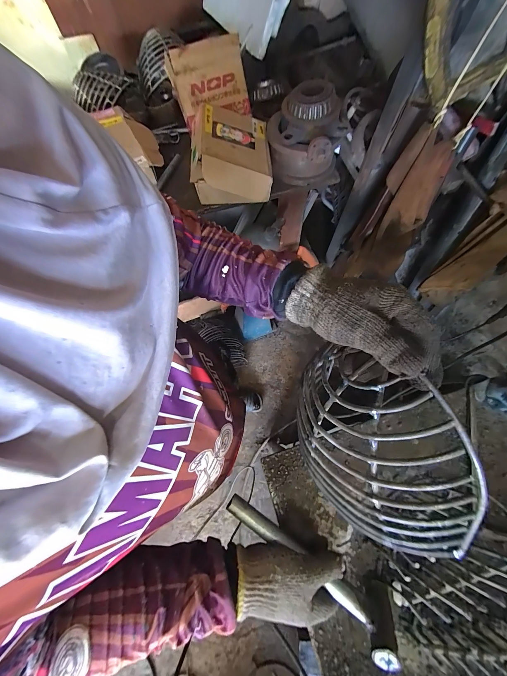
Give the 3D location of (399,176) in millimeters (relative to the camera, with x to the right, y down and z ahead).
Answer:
(340, -375, 575)

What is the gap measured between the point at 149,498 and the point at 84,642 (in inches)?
5.73

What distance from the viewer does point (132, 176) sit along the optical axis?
20.3cm

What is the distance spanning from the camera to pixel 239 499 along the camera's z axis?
34.0 cm

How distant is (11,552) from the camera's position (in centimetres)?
13.4

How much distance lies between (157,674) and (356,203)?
1856 millimetres

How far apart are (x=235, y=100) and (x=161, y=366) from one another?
3.145 ft

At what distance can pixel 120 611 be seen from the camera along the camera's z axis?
25.3cm

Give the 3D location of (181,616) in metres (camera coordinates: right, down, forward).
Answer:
(-0.077, 0.296, 0.262)

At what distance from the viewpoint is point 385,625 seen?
29.3cm

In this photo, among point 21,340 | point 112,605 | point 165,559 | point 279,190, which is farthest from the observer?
point 279,190

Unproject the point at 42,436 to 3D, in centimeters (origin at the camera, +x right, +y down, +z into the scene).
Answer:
(-13.1, 6.1, 15.4)

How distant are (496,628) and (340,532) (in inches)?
8.85

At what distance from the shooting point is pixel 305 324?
268mm

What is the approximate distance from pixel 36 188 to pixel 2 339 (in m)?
0.081

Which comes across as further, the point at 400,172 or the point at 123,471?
the point at 400,172

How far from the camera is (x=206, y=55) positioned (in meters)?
0.704

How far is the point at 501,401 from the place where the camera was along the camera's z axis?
0.410 meters

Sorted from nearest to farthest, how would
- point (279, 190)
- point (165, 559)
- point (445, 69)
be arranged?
point (165, 559)
point (445, 69)
point (279, 190)

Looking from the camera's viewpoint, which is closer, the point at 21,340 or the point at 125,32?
the point at 21,340

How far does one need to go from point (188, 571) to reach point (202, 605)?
1.29 inches

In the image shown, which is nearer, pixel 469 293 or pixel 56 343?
pixel 56 343

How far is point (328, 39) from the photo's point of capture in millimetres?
971
